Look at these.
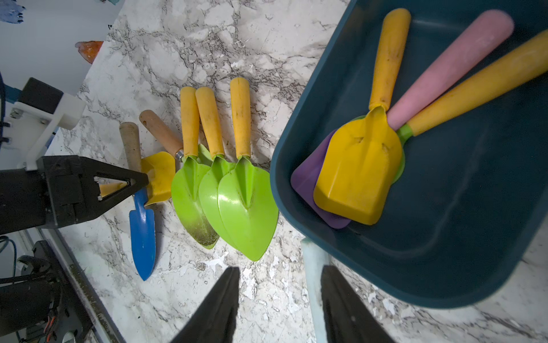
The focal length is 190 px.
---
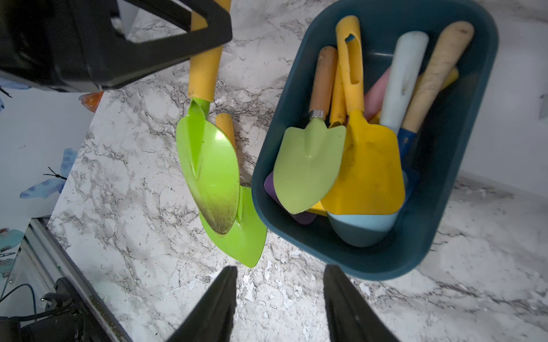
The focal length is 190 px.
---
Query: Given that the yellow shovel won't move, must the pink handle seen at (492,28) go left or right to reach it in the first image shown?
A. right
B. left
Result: B.
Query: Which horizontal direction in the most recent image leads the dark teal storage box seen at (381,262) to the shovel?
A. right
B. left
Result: B.
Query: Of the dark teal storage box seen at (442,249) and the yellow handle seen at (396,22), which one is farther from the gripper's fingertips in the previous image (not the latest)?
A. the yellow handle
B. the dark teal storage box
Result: A.
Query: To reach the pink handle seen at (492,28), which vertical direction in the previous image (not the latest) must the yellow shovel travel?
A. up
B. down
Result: A.
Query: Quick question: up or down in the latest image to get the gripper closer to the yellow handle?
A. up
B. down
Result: A.
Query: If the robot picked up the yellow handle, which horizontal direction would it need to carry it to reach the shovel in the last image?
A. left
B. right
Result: A.
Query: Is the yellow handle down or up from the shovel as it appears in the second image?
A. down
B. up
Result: B.
